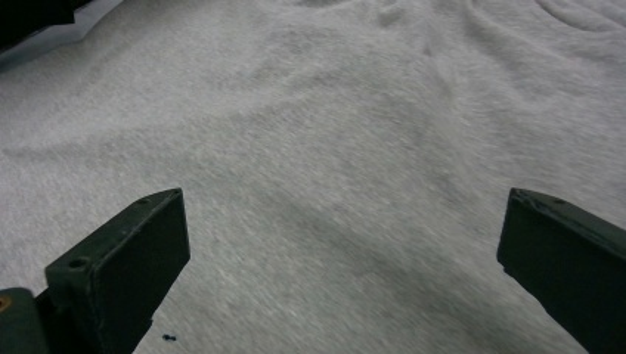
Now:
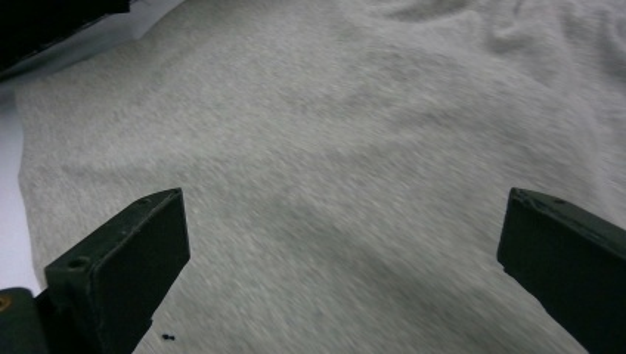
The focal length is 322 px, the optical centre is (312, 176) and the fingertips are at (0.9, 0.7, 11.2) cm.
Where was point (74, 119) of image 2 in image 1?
[18, 112]
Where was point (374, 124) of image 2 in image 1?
[274, 90]
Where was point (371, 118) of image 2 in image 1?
[272, 86]
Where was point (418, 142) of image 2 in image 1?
[306, 100]
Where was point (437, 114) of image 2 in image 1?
[323, 76]
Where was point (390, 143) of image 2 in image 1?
[283, 103]
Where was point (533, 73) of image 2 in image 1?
[405, 38]
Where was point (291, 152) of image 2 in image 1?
[201, 117]
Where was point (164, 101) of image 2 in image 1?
[100, 90]
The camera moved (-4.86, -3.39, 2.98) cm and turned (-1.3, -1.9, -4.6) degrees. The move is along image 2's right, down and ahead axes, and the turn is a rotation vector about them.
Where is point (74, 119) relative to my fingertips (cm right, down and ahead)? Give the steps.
Same point in image 1: (18, 112)
Lens distortion: small
Without the rotation = (18, 112) rotated by (1.3, 1.9, 4.6) degrees = (42, 84)
Disparity in y = 84 − 119 = -35 px
Pixels from centre = 84 − 176 = -92 px
Depth = (focal length × move down − pixels from centre × move ahead) ÷ disparity = (322 × (-3.39) − (-92) × 2.98) ÷ (-35) = (-1091.58 − (-274.16)) ÷ (-35) = -817.42 ÷ (-35) = 23.4 cm
Right of the camera ≈ -17.5 cm
Down from the camera ≈ -4.2 cm
From the fingertips = (right, down, depth) − fingertips = (-17.5, -4.2, 23.4) − (0.9, 0.7, 11.2) = (-18.4, -4.9, 12.2) cm
Would the fingertips close on that exact spot? no
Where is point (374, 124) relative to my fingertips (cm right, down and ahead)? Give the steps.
Same point in image 1: (274, 90)
Lens distortion: small
Without the rotation = (274, 90) rotated by (1.3, 1.9, 4.6) degrees = (292, 80)
Disparity in x = 292 − 374 = -82 px
Pixels from centre = 292 − 312 = -20 px
Depth = (focal length × move right − pixels from centre × move ahead) ÷ disparity = (322 × (-4.86) − (-20) × 2.98) ÷ (-82) = (-1564.92 − (-59.6)) ÷ (-82) = -1505.32 ÷ (-82) = 18.4 cm
Right of the camera = (x − centre x) × depth ÷ focal length = (374 − 312) × 18.4 ÷ 322 = 3.5 cm
Down from the camera = (y − centre y) × depth ÷ focal length = (124 − 176) × 18.4 ÷ 322 = -3.0 cm
From the fingertips = (right, down, depth) − fingertips = (3.5, -3.0, 18.4) − (0.9, 0.7, 11.2) = (2.6, -3.7, 7.2) cm
Would the fingertips close on that exact spot? no
